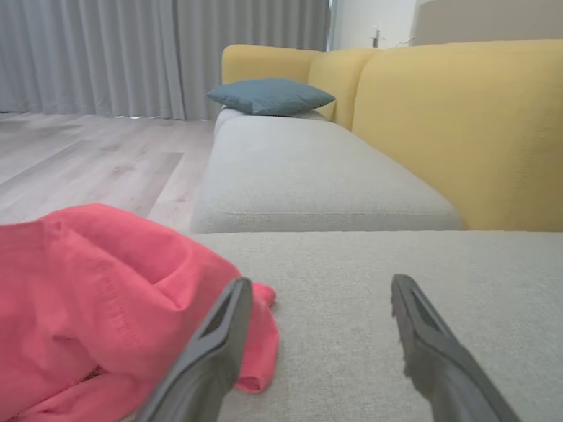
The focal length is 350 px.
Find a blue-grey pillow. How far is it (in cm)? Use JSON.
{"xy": [268, 97], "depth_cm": 161.6}
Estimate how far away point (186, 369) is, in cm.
7.3
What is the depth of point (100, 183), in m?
1.661
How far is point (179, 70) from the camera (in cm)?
329.4
